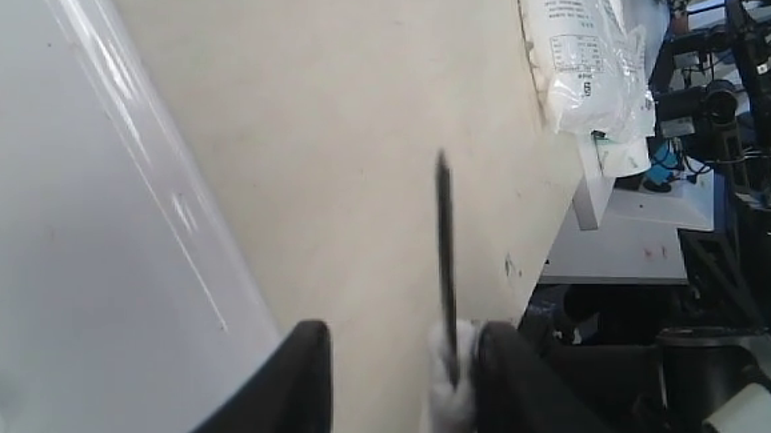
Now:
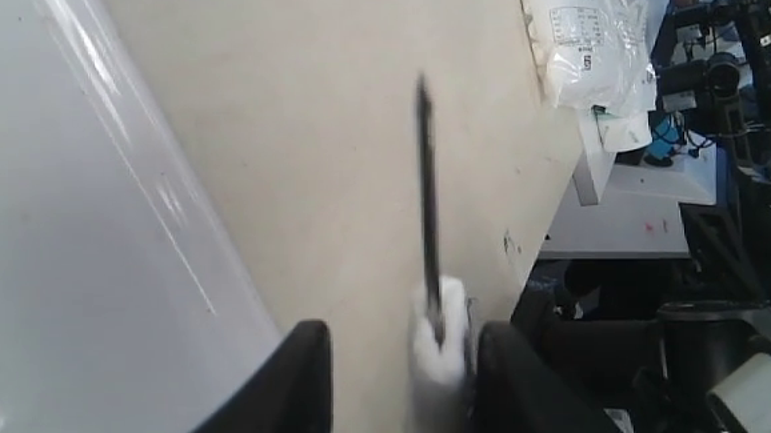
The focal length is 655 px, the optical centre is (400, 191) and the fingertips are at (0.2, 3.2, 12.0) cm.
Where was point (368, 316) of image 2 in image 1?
[374, 336]
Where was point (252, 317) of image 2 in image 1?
[262, 334]
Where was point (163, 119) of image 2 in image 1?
[182, 143]
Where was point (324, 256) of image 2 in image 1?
[332, 275]
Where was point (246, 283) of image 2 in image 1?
[256, 300]
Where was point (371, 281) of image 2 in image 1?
[377, 301]
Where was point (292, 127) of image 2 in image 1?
[302, 150]
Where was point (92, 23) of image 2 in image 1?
[118, 51]
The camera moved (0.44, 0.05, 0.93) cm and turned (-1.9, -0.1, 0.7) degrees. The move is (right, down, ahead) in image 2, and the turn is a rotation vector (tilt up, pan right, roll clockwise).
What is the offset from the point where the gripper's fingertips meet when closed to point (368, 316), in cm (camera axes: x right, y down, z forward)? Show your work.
Match in image 1: (374, 336)
Lens distortion: small
Without the rotation = (374, 336) rotated by (1.9, 0.1, -0.7) degrees = (377, 314)
Shift in x = 377 − 368 = 9 px, too small to triangulate
Depth by eye ≈ 37.9 cm
Right of the camera = (x − centre x) × depth / focal length = (368 − 400) × 37.9 / 655 = -1.9 cm
Down from the camera = (y − centre y) × depth / focal length = (316 − 191) × 37.9 / 655 = 7.2 cm
From the fingertips = (right, down, depth) − fingertips = (-1.9, 7.2, 37.9) − (0.2, 3.2, 12.0) = (-2.1, 4.0, 25.9) cm
Between the fingers? no
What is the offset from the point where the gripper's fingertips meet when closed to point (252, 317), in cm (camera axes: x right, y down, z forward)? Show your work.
Match in image 1: (262, 334)
Lens distortion: small
Without the rotation = (262, 334) rotated by (1.9, 0.1, -0.7) degrees = (266, 313)
Shift in x = 266 − 252 = 14 px
Pixels from centre = 266 − 400 = -134 px
Depth = (focal length × move right − pixels from centre × move ahead) / shift = (655 × 0.44 − (-134) × 0.93) / 14 = (288.2 − (-124.62)) / 14 = 412.82 / 14 = 29.5 cm
Right of the camera = (x − centre x) × depth / focal length = (252 − 400) × 29.5 / 655 = -6.7 cm
Down from the camera = (y − centre y) × depth / focal length = (317 − 191) × 29.5 / 655 = 5.7 cm
From the fingertips = (right, down, depth) − fingertips = (-6.7, 5.7, 29.5) − (0.2, 3.2, 12.0) = (-6.9, 2.5, 17.5) cm
Between the fingers? no
